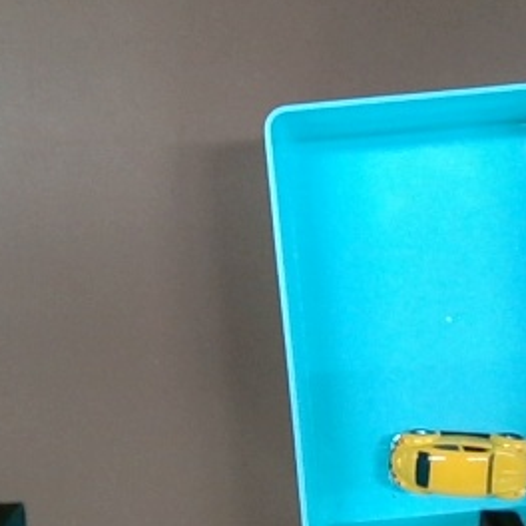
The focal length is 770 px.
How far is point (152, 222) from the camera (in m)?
0.590
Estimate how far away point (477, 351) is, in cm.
59.2
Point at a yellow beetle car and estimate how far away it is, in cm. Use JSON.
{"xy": [431, 463], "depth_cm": 56.4}
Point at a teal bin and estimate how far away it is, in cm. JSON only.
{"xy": [461, 232], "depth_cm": 59.1}
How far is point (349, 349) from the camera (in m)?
0.591
